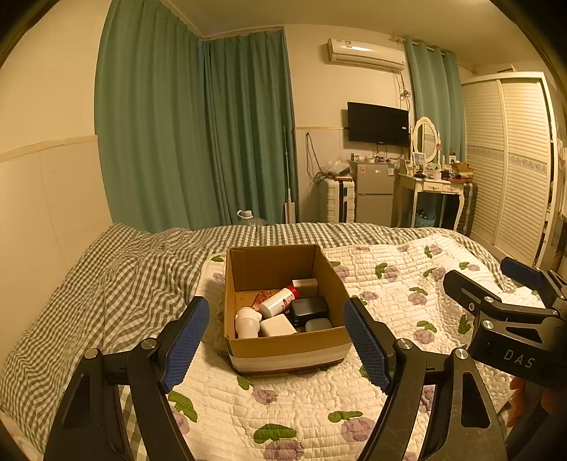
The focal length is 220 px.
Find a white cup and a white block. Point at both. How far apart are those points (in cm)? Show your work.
White cup: pixel (247, 321), depth ~ 34.0 cm
White block: pixel (277, 325), depth ~ 34.8 cm
Gap across the image ~ 5.1 cm
Depth gap = 34.8 - 34.0 = 0.8 cm
Total distance = sqrt(gap across the image**2 + depth gap**2) = sqrt(5.1**2 + 0.8**2) = 5.2 cm
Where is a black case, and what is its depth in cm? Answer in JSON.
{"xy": [309, 309], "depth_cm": 37.1}
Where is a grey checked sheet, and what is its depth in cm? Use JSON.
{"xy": [106, 284], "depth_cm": 38.4}
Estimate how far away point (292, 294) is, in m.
0.398
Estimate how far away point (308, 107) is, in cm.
189.5
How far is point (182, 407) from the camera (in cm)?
18.5
